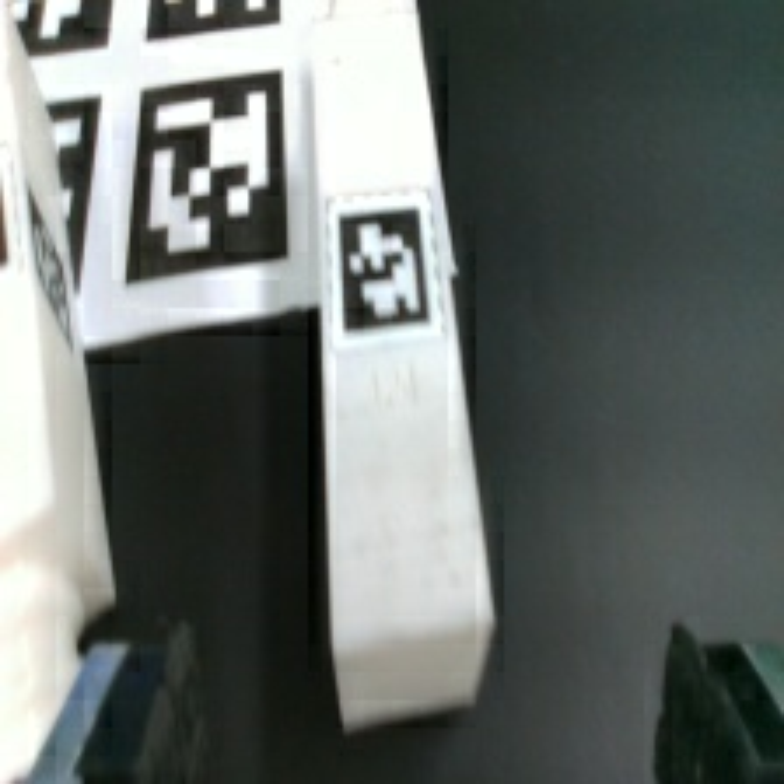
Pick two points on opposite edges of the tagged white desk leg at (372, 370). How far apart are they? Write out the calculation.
Physical span ≈ 2.9 cm
Opposite edges: (322, 374), (458, 365)
Apparent span = sqrt((458 - 322)^2 + (374 - 365)^2) = 136 px
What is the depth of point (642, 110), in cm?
19.0
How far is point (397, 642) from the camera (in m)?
0.101
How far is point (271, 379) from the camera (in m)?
0.153
